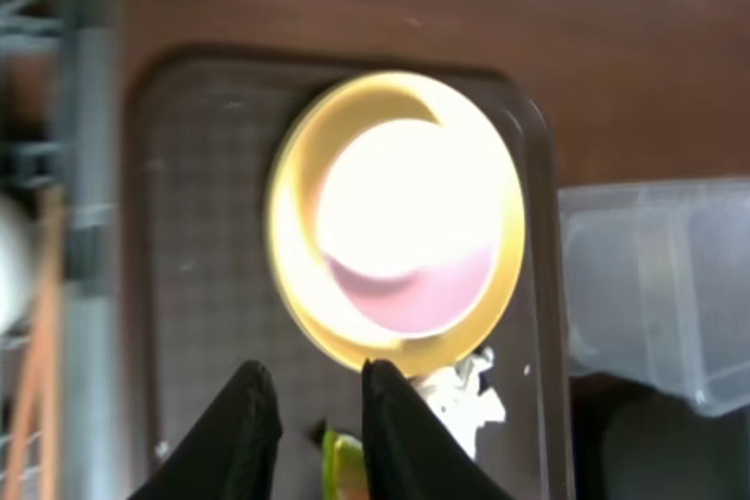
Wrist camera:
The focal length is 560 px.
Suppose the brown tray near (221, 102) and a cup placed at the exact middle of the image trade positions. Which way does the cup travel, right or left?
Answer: Left.
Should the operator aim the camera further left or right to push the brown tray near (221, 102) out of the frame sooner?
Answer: Right.
